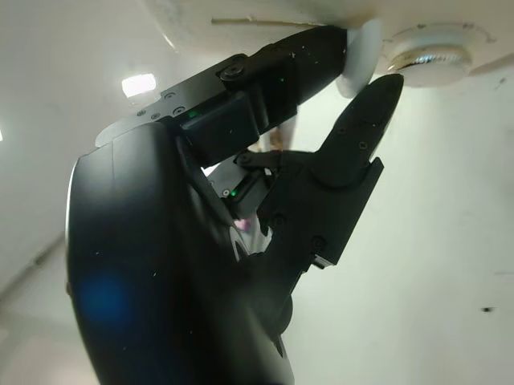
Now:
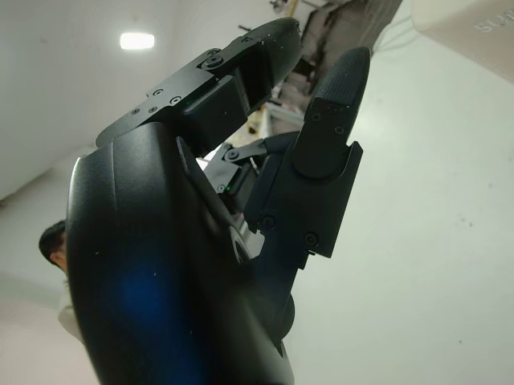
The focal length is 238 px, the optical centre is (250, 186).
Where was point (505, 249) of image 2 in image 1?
[363, 274]
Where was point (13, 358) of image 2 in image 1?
out of view
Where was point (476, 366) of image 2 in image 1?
out of view
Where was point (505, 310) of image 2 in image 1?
[374, 349]
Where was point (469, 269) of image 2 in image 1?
[348, 299]
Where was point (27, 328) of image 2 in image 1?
out of view
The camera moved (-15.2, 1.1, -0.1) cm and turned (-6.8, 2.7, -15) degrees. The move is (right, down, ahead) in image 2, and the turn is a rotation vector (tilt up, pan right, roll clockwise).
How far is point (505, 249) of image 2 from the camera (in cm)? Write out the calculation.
Match in image 1: (363, 274)
Lens distortion: too large to triangulate
Depth by eye ≈ 19.1 cm
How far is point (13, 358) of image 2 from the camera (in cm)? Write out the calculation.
Match in image 1: out of view, so can't triangulate
Depth by eye ≈ 148.9 cm
